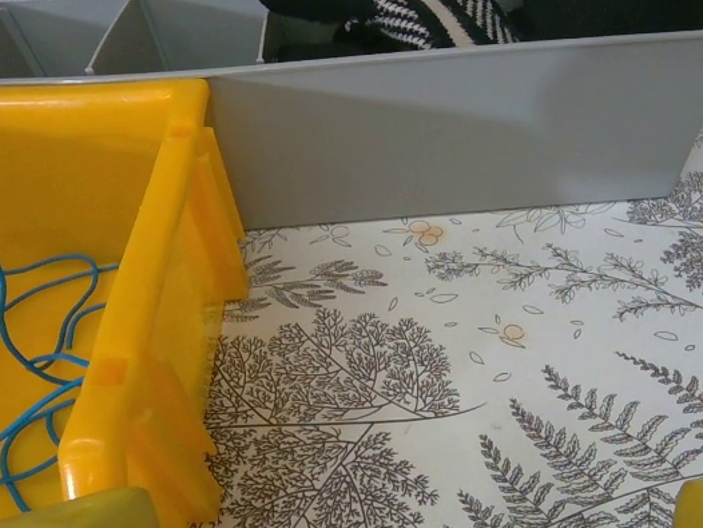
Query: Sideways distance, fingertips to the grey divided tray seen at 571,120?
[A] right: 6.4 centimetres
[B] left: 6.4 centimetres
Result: [A] right: 6.4 centimetres
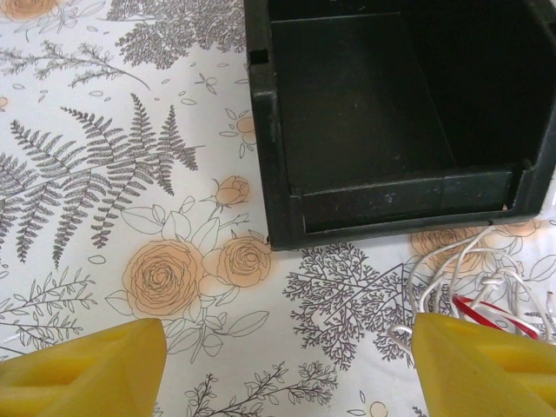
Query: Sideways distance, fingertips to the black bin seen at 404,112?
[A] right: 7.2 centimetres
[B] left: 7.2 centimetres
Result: [A] right: 7.2 centimetres
